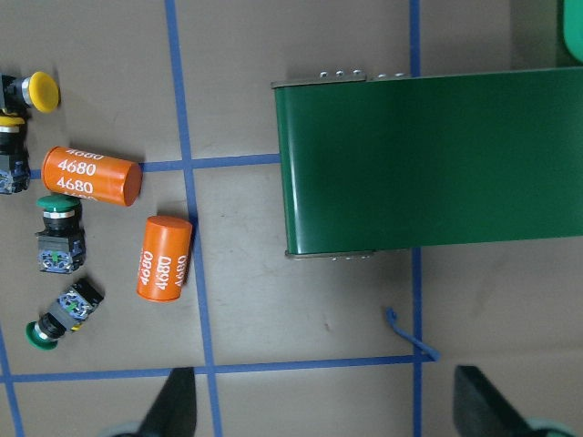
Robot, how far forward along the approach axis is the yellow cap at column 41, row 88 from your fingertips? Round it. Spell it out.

Twenty-six centimetres

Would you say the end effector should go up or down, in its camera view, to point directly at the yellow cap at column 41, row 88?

Up

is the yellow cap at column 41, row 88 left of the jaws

Yes

